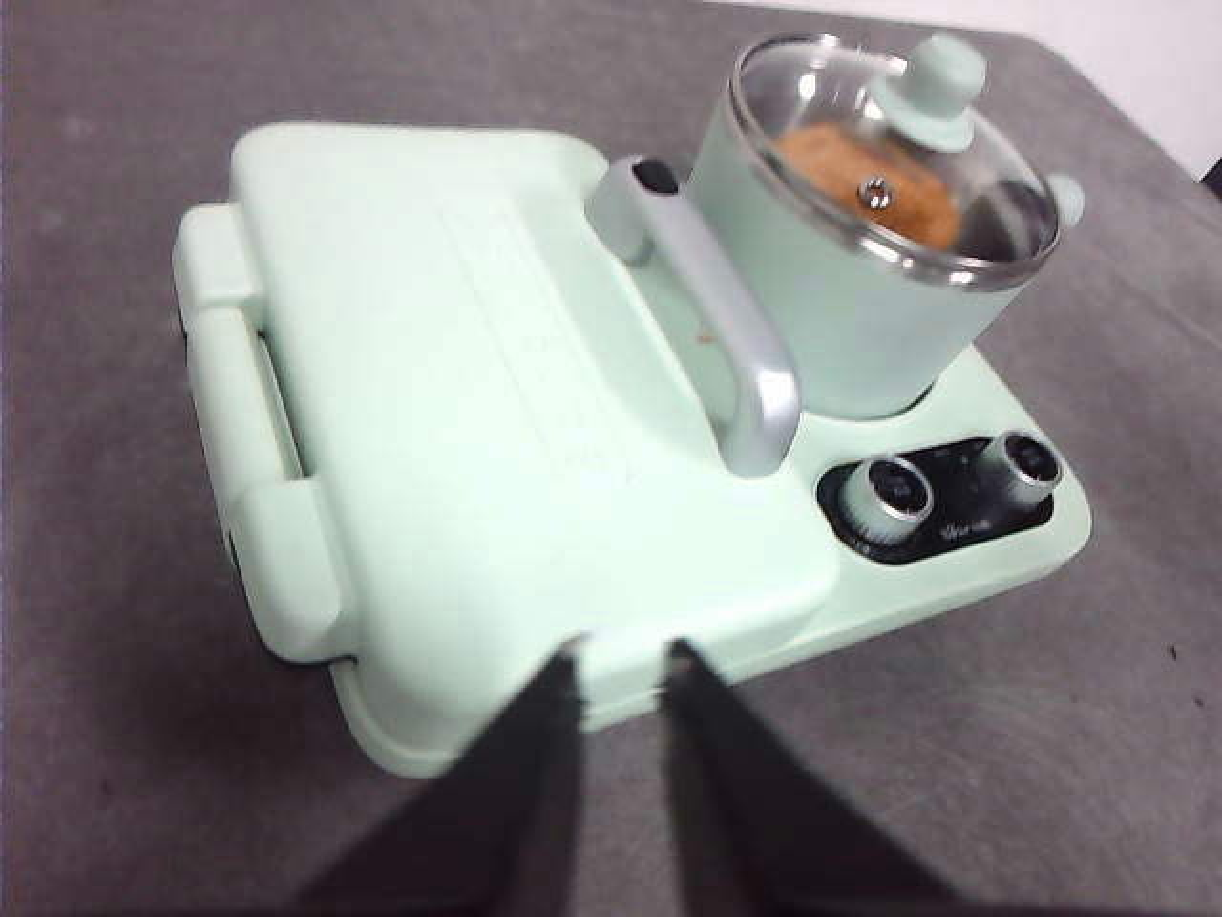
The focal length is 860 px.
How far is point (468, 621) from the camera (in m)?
0.246
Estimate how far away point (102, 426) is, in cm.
34.3
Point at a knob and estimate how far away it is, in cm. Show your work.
Position in the image: (884, 495)
Endpoints: (855, 469), (916, 530)
Span in pixels = sqrt((916 - 855)^2 + (530 - 469)^2) = 86 px
Real span ≈ 3.4 cm
Distance = focal length * real span / span in pixels = 860 * 3.4 / 86 = 34.0 cm
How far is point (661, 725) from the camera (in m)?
0.337
